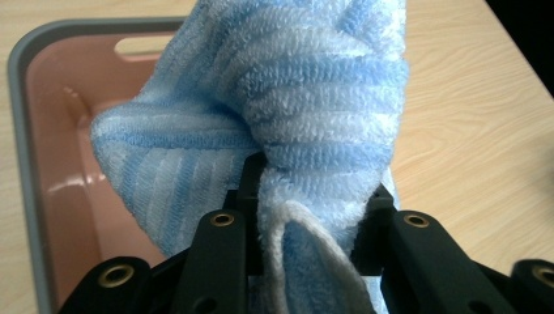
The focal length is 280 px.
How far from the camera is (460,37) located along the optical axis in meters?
0.506

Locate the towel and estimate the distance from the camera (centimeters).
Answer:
(288,118), 7.9 centimeters

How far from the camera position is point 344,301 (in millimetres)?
73

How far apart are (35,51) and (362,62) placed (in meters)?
0.206

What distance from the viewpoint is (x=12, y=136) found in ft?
0.739

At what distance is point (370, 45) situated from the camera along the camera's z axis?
80mm

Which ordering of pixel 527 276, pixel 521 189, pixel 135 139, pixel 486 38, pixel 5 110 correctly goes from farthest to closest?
pixel 486 38 > pixel 521 189 > pixel 5 110 > pixel 135 139 > pixel 527 276

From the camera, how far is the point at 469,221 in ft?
1.141

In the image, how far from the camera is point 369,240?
0.080 meters

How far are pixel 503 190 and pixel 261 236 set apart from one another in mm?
445

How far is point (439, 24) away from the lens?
49.9 centimetres

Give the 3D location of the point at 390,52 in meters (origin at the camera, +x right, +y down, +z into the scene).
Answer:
(0.032, -0.029, 0.079)

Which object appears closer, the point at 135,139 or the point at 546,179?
the point at 135,139

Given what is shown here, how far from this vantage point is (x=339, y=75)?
0.244 ft

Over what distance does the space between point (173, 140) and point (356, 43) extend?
0.068 meters

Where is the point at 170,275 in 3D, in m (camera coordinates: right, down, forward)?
(-0.025, 0.028, 0.067)

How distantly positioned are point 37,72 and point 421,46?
0.491 metres

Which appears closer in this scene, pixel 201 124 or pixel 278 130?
pixel 278 130
